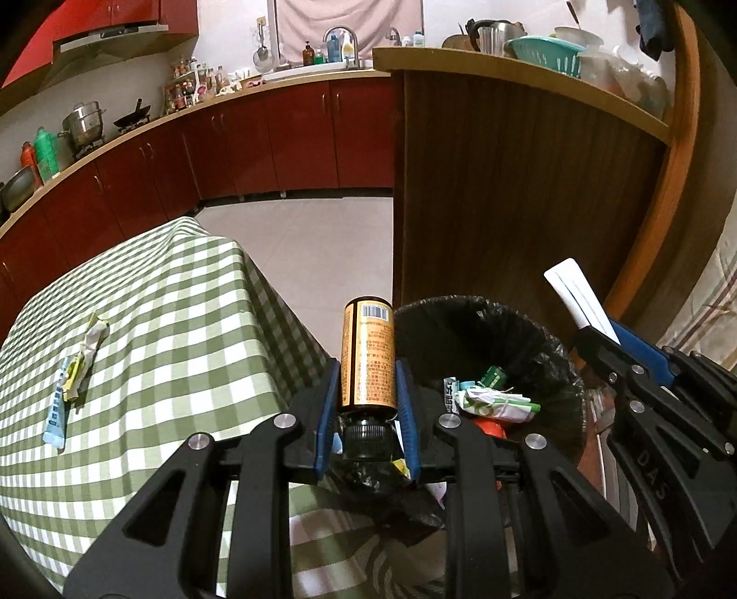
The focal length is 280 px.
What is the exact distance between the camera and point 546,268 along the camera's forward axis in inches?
20.74

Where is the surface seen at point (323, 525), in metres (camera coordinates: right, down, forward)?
(-0.021, 0.103, 0.098)

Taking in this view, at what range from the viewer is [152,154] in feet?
3.74

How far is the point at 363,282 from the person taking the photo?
3.684ft

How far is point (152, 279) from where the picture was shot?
9.07 inches

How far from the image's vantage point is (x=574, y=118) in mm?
303

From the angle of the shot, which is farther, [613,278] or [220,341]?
[613,278]

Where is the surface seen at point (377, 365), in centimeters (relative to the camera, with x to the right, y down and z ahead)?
(0.3, 2.6, 11.0)

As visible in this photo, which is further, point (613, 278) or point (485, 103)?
point (613, 278)

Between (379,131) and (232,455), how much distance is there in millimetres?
1582

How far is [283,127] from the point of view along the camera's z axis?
4.396ft

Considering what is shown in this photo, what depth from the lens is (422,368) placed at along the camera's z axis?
289 millimetres

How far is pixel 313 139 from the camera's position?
4.561 feet

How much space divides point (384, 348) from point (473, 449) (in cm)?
5.9

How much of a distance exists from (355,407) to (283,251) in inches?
50.77

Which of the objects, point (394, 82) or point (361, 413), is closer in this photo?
point (361, 413)

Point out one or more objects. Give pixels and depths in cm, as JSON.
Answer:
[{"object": "checked worktop", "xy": [184, 323], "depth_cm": 18.6}]

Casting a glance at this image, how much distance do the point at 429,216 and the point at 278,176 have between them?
4.606 feet
